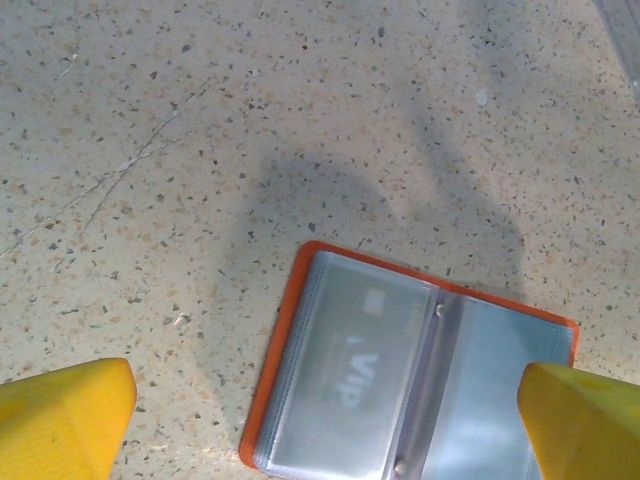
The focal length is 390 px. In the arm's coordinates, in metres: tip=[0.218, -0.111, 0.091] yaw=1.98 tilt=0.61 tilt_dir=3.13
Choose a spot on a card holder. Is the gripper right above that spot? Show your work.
Card holder: pixel (394, 365)
Where the gripper would land: (274, 331)
Offset right in the image ≈ 0.054 m
Offset up in the image ≈ -0.017 m
Image right, in the arm's axes = (cos(yaw), sin(yaw)) = (cos(1.98), sin(1.98)) = (-0.398, 0.917)
Image up, in the arm's axes = (-sin(yaw), cos(yaw)) = (-0.917, -0.398)
Move = offset right * image right + offset up * image up = 0.054 * (-0.398, 0.917) + (-0.017) * (-0.917, -0.398) = (-0.006, 0.056) m
New position = tip + move = (0.218, -0.111) + (-0.006, 0.056) = (0.212, -0.055) m
Distance to move = sqrt((-0.006)^2 + 0.056^2) = 0.056 m
Lined up (within 0.02 m)? 0.056 >= 0.02, so no
